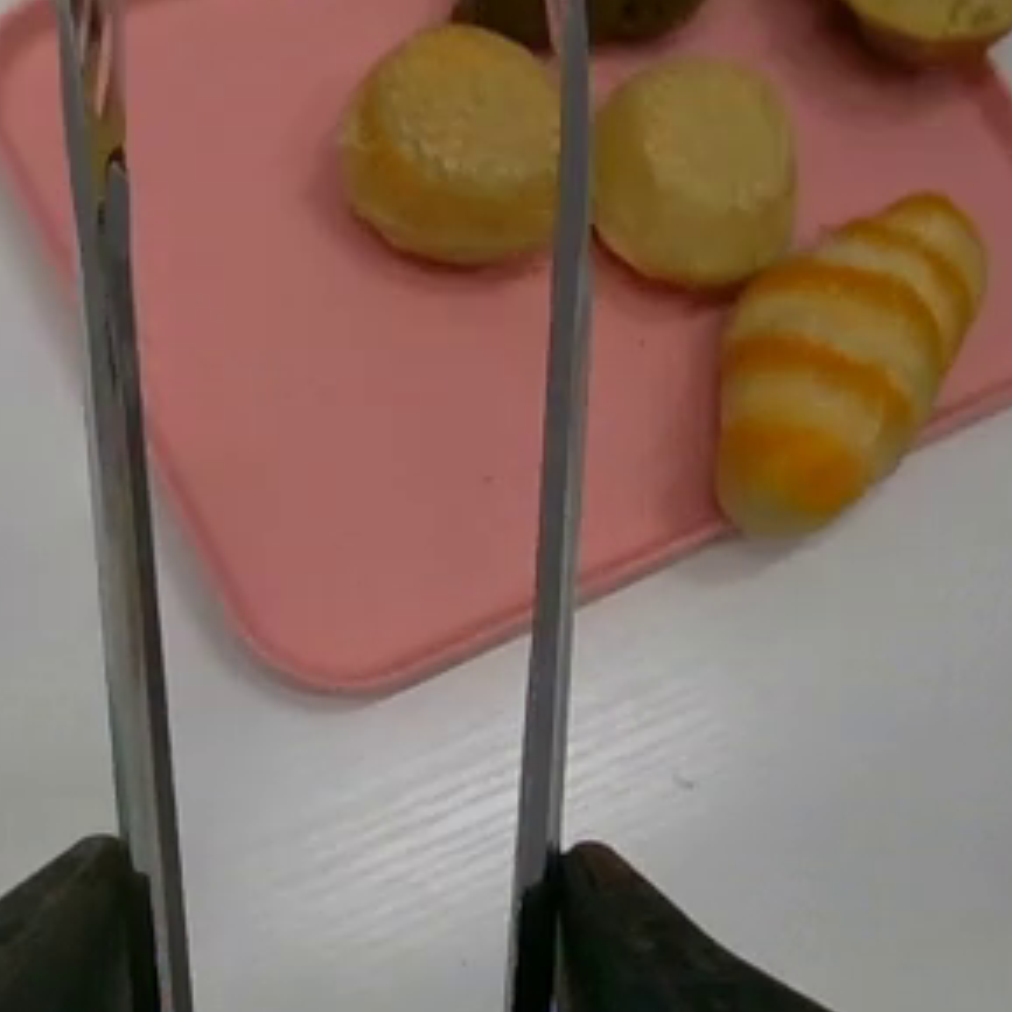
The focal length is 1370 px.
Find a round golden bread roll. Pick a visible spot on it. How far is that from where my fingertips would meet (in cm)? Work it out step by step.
Where the fingertips would meet: at (348, 855), depth ≈ 14.9 cm
Round golden bread roll: at (449, 134), depth ≈ 35.9 cm
Ahead = object depth − fingertip depth = 35.9 − 14.9 = 21.0 cm
Right of the fingertips ≈ 1.8 cm
Down from the fingertips ≈ -16.6 cm
Distance = √(ahead² + right² + down²) = √(21.0² + 1.8² + (-16.6)²) = 26.8 cm
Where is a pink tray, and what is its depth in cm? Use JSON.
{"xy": [341, 390], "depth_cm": 37.7}
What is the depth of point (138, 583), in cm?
35.1
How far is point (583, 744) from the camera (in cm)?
36.6
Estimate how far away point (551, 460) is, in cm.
37.7
